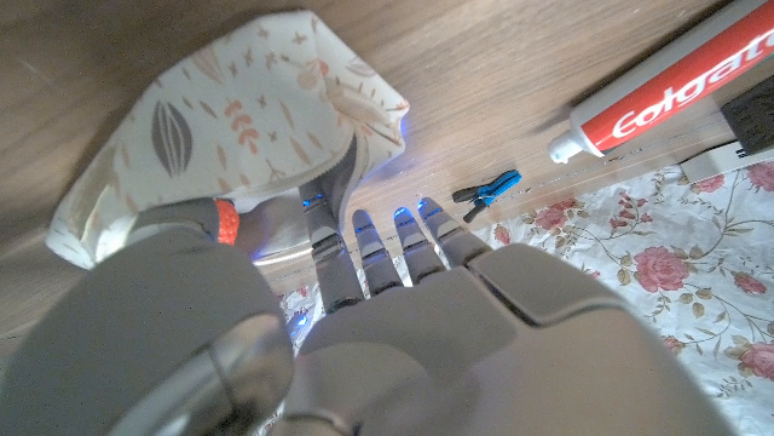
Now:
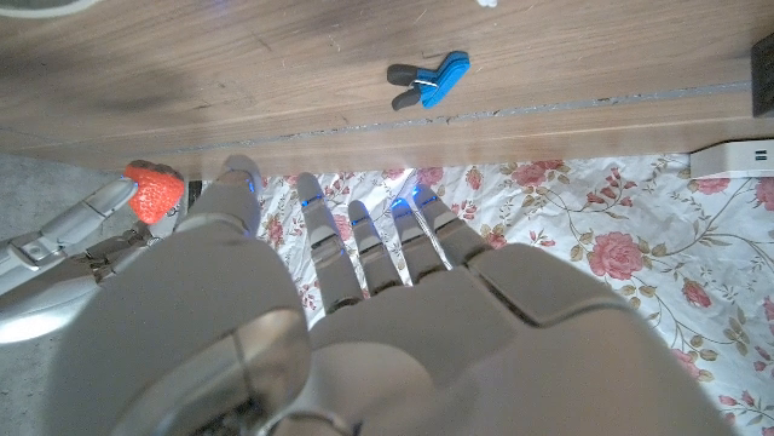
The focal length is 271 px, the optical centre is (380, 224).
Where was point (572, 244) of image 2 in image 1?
[616, 269]
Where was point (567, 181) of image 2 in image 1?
[587, 214]
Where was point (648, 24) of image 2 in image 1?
hidden
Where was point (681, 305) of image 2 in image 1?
[742, 298]
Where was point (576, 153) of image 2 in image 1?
[583, 189]
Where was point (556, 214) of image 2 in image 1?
[590, 247]
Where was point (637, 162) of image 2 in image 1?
[639, 182]
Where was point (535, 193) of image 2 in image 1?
[562, 232]
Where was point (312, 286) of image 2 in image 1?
hidden
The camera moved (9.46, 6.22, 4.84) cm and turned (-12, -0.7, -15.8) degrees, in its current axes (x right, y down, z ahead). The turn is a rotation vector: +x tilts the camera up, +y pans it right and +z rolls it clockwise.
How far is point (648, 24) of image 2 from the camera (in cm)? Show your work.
In image 1: hidden, so can't triangulate
Estimated depth ≈ 19.7 cm
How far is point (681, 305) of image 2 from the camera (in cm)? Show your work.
In image 1: (742, 298)
Lens distortion: small
Without the rotation = (742, 298) rotated by (12, 0.7, 15.8) degrees = (701, 331)
Parallax in y = 331 - 305 = 26 px
Pixels from centre = 331 - 224 = 107 px
Depth = (focal length · move down - pixels from centre · move ahead) / parallax = (271 · 6.22 - 107 · 4.84) / 26 = (1685.62 - 517.88) / 26 = 1167.74 / 26 = 44.9 cm
